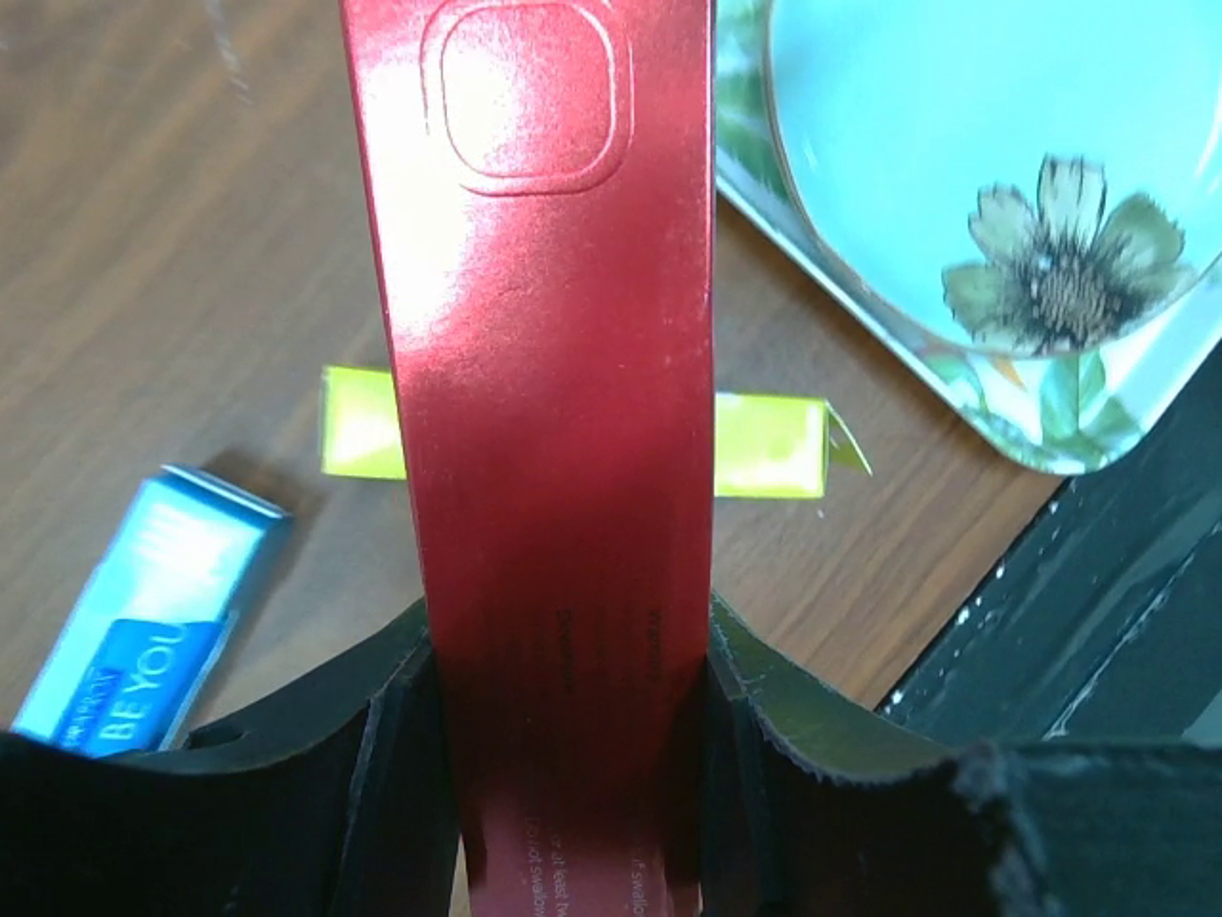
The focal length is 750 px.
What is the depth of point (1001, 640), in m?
0.298
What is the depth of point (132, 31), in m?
0.240
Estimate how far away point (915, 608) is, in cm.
29.5
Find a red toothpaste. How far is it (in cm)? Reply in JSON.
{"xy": [537, 138], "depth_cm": 8.0}
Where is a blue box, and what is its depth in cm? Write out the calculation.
Pixel: (193, 553)
Opposite edges: (86, 585), (216, 657)
Apparent size = sqrt((216 - 86)**2 + (657 - 585)**2) = 149 px
Real size ~ 4.3 cm
Depth = focal length * real size / apparent size = 750 * 4.3 / 149 = 21.6 cm
